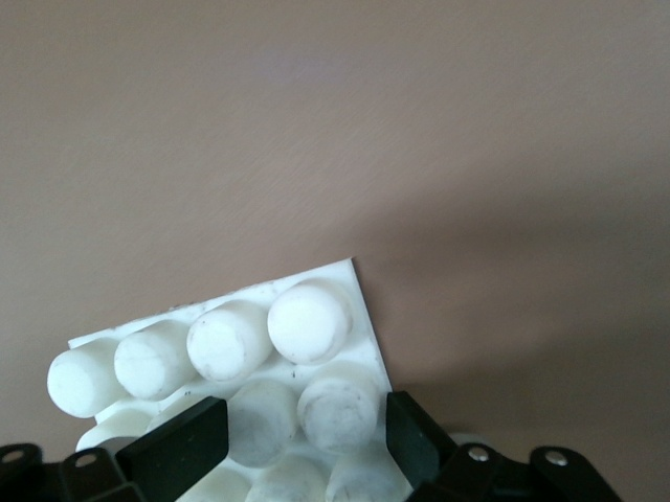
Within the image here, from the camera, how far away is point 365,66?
142 millimetres

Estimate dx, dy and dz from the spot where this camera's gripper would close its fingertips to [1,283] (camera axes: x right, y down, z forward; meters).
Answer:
(-0.144, -0.045, 0.021)

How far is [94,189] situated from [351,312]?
0.119 meters

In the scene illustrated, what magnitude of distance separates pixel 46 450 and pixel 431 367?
18.4cm

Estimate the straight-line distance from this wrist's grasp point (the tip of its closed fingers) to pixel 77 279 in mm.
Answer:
114

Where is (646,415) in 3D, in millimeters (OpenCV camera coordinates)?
(104, 55, 135)

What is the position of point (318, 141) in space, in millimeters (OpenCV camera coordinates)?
(-7, -41, 148)

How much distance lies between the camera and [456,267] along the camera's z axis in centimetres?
14.3

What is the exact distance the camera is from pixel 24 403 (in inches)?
7.43

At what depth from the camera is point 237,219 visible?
0.517 feet

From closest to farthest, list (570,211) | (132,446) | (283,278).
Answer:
(132,446)
(570,211)
(283,278)

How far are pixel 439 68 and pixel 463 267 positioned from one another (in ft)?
0.226

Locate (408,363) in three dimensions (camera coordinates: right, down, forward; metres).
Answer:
(0.026, 0.041, 0.150)

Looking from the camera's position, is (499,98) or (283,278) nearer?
(499,98)

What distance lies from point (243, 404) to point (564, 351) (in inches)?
4.59

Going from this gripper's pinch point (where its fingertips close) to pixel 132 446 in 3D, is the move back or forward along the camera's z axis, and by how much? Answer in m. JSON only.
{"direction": "back", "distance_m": 0.053}

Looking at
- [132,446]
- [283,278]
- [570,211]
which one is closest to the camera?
[132,446]

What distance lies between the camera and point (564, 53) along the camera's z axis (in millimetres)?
129

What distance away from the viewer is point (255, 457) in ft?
0.492

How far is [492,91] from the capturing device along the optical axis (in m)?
0.134

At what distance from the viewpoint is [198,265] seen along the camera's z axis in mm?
163

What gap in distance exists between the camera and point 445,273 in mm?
144

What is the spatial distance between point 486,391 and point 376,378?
0.040m

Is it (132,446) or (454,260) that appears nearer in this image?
(132,446)

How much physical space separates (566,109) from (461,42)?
1.62 inches

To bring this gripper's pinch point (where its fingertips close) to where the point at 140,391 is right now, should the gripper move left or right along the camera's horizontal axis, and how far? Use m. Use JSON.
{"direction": "left", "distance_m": 0.063}

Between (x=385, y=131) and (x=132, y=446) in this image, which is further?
(x=385, y=131)
